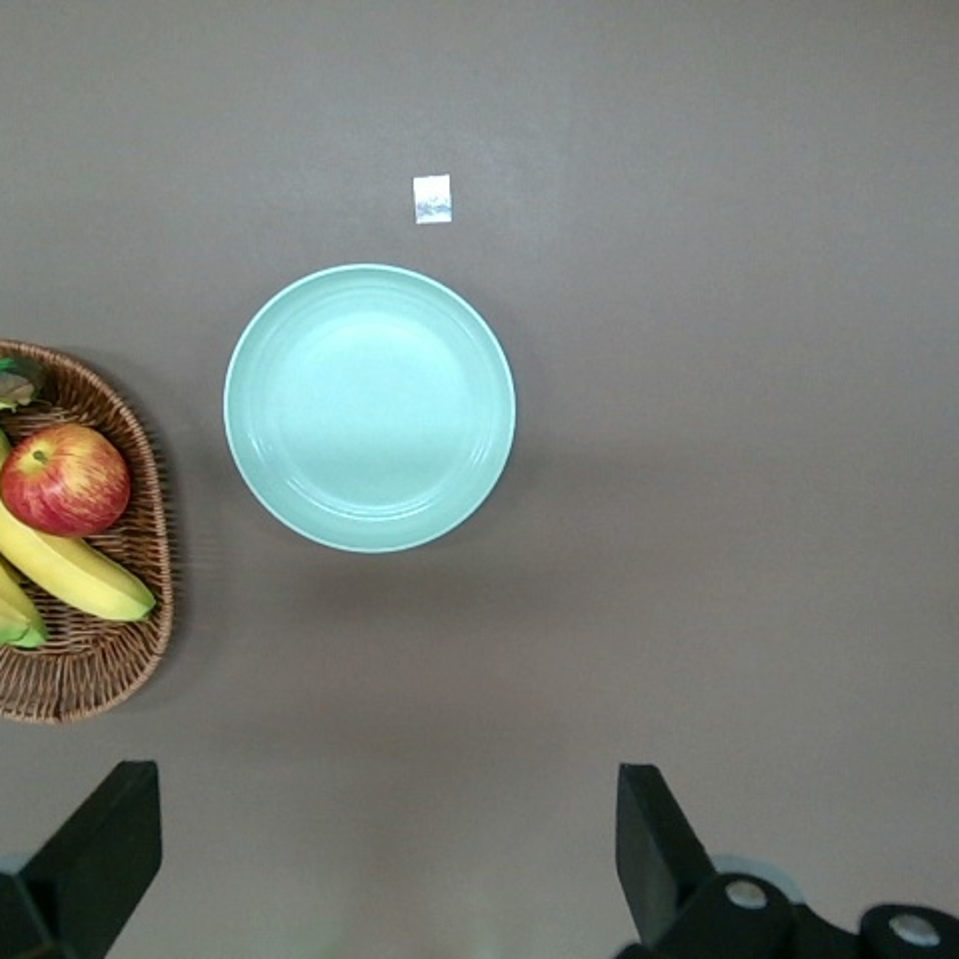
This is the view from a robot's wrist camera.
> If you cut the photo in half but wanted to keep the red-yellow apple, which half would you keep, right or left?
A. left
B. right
A
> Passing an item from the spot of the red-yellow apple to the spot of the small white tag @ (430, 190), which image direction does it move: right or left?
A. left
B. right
B
